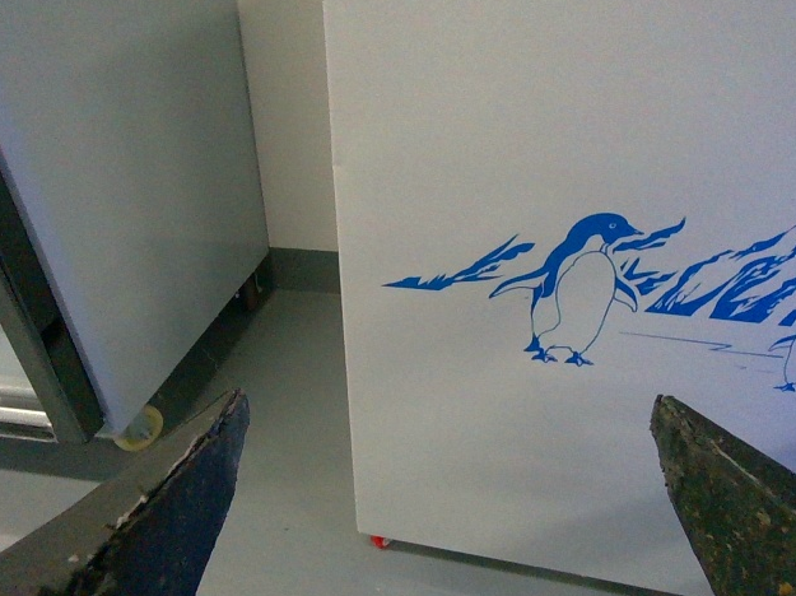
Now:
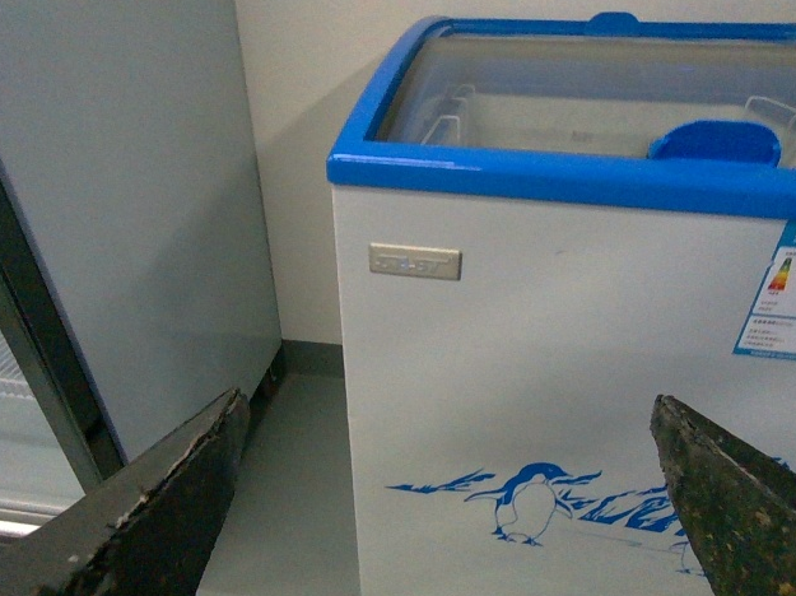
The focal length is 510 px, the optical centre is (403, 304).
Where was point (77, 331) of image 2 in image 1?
[85, 345]
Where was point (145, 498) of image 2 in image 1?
on the gripper
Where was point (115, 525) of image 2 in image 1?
on the gripper
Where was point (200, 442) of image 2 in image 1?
on the gripper
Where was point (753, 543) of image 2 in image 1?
on the gripper
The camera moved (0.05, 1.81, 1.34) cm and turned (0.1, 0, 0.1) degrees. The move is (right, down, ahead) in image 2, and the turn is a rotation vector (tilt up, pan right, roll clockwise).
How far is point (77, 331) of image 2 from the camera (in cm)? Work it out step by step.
In image 1: (85, 345)
Lens distortion: small
Without the rotation = (85, 345) rotated by (-0.1, 0, -0.1) degrees = (85, 346)
Disparity in y = 346 - 331 = 15 px
Pixels from centre = 346 - 304 = 42 px
Depth = (focal length * move down - pixels from centre * move ahead) / disparity = (510 * 1.81 - 42 * 1.34) / 15 = (923.1 - 56.28) / 15 = 866.82 / 15 = 57.8 cm
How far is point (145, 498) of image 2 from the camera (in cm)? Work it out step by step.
In image 1: it moves with the camera, so can't triangulate
Estimated depth ≈ 6.8 cm
